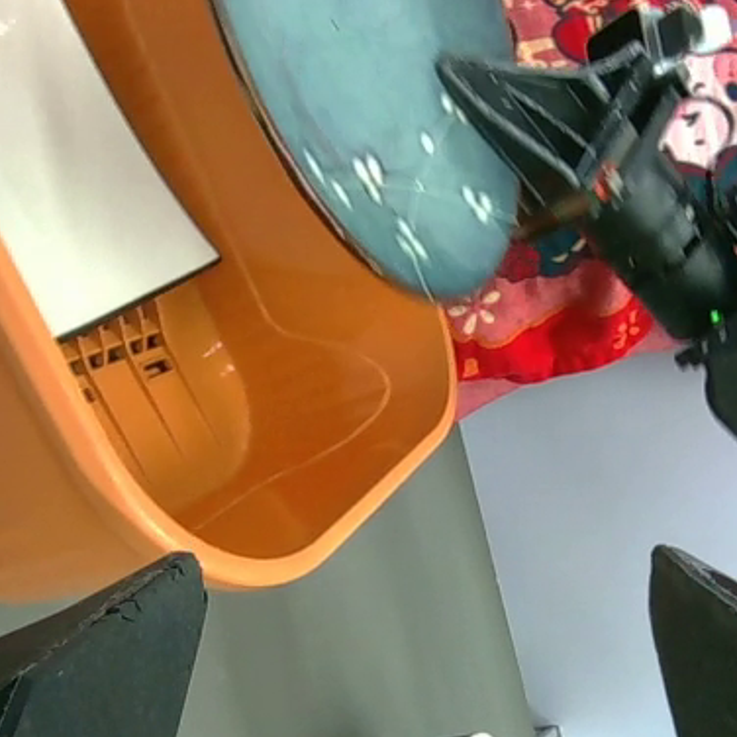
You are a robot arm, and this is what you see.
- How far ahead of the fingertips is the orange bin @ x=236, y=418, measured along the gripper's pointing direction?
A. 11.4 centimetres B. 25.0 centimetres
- B
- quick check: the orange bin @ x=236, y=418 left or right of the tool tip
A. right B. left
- B
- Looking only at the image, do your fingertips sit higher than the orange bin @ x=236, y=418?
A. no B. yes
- A
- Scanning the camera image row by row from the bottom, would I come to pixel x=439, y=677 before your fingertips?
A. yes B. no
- A
